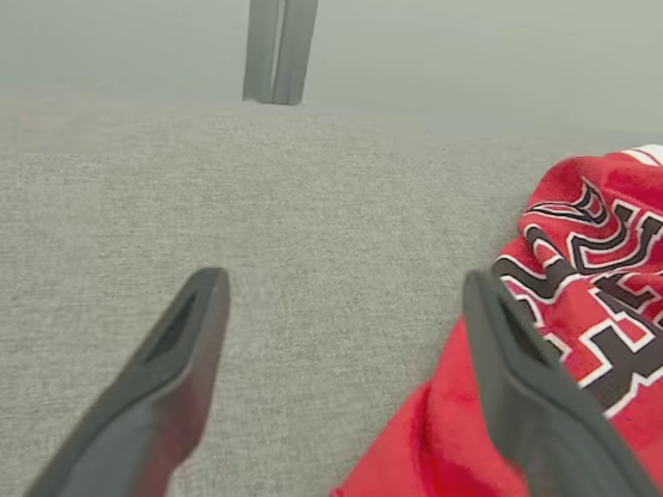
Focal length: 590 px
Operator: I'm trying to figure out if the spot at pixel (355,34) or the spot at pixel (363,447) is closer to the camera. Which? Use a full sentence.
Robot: Looking at the spot at pixel (355,34) and the spot at pixel (363,447), what sits nearer the lens is the spot at pixel (363,447).
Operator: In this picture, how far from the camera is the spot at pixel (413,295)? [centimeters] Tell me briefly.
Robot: The spot at pixel (413,295) sits 25.8 centimetres from the camera.
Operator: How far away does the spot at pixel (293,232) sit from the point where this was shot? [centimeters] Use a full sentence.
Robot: The distance from the camera to the spot at pixel (293,232) comes out to 28.1 centimetres.
